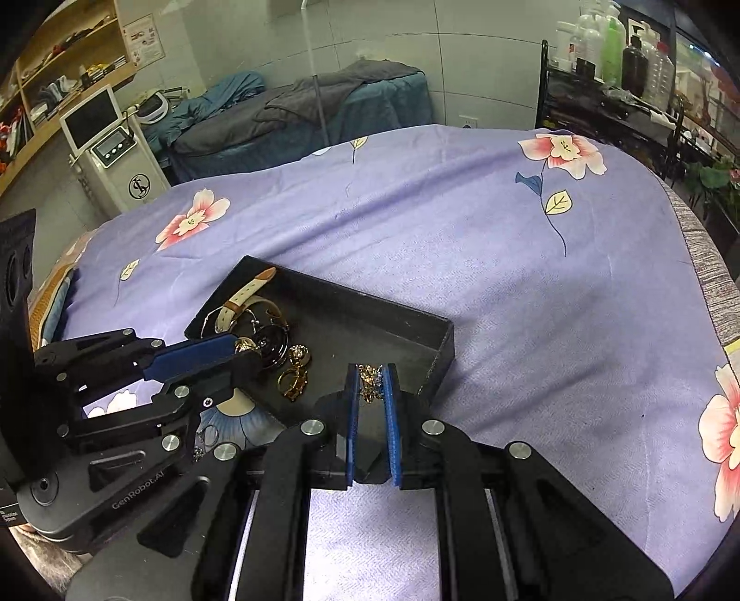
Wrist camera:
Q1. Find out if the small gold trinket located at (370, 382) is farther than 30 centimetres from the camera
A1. No.

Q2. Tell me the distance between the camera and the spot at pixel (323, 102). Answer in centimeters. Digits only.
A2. 67.6

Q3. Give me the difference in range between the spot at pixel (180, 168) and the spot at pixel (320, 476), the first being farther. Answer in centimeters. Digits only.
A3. 130.5

